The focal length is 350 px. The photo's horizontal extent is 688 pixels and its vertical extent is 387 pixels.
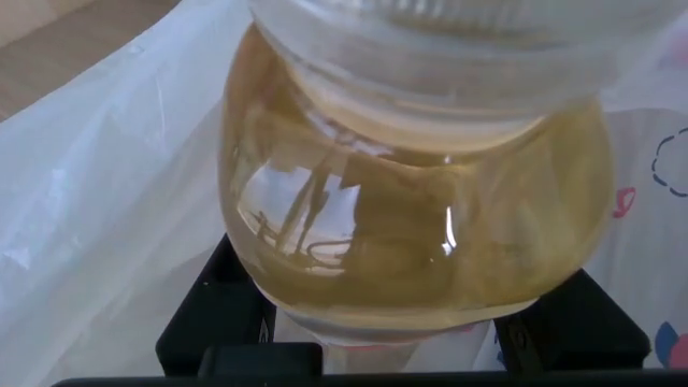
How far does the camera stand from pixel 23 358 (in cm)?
16.9

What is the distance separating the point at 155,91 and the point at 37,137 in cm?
9.7

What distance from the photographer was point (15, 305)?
18.7 centimetres

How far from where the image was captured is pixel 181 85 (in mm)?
298

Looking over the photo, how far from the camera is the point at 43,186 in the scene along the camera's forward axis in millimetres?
242

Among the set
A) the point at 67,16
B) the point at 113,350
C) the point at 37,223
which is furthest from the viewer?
the point at 67,16

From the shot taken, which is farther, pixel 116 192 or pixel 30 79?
pixel 30 79

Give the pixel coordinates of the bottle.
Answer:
(413,204)

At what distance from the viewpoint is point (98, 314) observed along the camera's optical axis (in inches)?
7.05

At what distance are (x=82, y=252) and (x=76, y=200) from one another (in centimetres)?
4.6

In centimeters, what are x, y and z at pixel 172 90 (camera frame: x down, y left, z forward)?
(-8.8, 14.4, 29.5)

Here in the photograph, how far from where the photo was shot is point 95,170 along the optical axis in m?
0.247

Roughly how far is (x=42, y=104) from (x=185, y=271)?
245mm

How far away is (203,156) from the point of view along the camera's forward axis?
24.4cm

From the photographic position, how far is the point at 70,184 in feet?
0.787

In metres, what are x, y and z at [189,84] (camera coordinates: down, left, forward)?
(-0.094, 0.130, 0.297)

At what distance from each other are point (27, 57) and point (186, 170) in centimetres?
28.1

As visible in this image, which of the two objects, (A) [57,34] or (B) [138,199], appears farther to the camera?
(A) [57,34]
